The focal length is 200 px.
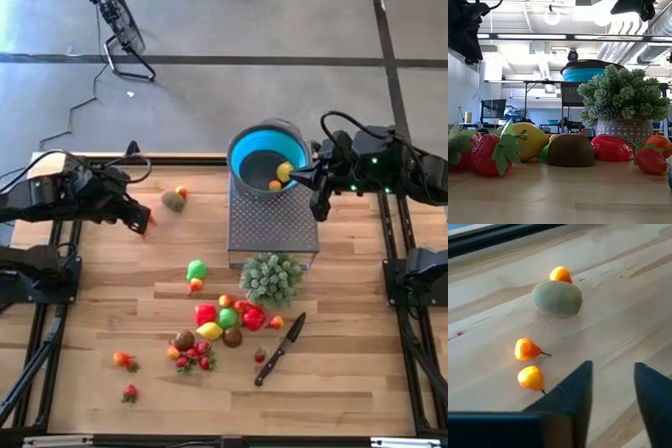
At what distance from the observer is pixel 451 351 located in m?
0.293

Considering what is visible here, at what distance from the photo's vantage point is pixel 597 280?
0.342 m

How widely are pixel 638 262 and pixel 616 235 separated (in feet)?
0.221

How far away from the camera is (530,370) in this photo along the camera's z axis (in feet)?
0.896

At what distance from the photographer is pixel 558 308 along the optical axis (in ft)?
0.921

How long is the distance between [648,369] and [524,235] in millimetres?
334

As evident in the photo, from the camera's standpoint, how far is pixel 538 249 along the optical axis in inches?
13.59

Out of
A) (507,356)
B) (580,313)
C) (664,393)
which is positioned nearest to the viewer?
(664,393)

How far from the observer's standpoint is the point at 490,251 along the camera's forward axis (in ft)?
1.100

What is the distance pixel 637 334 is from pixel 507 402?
0.732ft

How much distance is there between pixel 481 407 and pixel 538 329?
12.7cm

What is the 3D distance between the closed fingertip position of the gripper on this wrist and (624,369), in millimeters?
218

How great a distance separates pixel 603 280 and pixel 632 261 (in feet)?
0.247

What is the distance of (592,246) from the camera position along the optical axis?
0.358 meters

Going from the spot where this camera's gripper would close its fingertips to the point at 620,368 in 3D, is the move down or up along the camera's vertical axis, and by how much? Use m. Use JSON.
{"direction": "down", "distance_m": 0.031}

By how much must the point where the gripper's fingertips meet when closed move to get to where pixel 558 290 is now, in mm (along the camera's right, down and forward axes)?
(-29, -82, 175)

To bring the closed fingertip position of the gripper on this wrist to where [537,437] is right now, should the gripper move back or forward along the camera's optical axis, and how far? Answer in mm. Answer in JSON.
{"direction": "back", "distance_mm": 70}

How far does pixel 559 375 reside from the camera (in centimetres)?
29.8

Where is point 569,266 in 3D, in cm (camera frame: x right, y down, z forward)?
(1.7, -11.8, 34.3)

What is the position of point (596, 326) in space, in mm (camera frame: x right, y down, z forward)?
(59, -16, 322)

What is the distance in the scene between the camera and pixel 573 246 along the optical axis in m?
0.354

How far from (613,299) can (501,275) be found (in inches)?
7.15

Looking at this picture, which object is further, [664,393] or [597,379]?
[597,379]

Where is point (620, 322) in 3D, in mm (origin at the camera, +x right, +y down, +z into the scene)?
(102, -23, 327)

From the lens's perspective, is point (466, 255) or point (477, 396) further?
point (466, 255)

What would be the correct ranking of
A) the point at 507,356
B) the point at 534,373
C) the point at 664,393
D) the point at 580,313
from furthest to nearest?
the point at 580,313, the point at 507,356, the point at 534,373, the point at 664,393

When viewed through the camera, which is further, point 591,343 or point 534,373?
point 591,343
